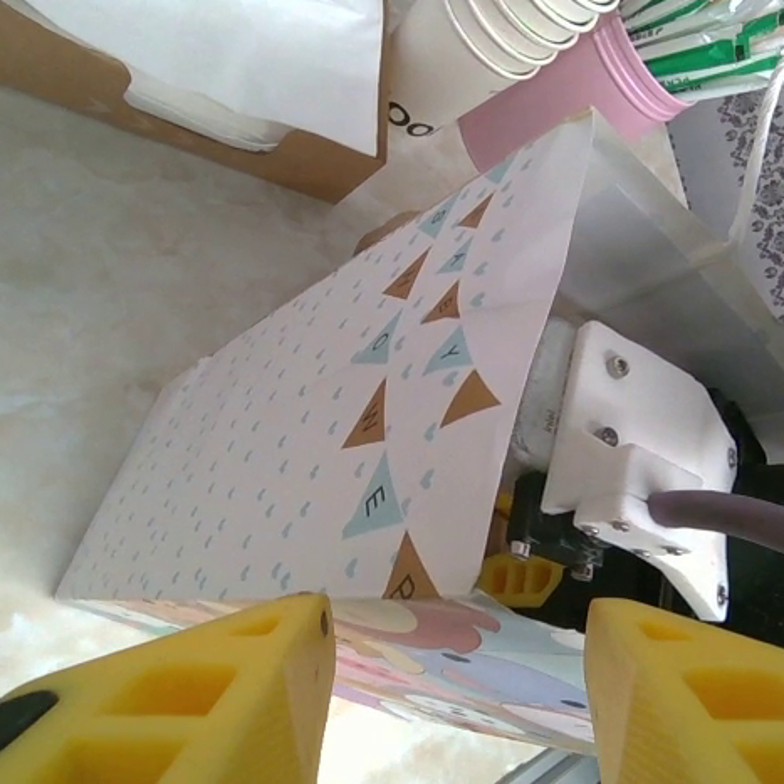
> the cup at (442, 78) relative to the jaws, all three axes please
Left 1.2 centimetres / up 6.5 centimetres / forward 39.6 centimetres
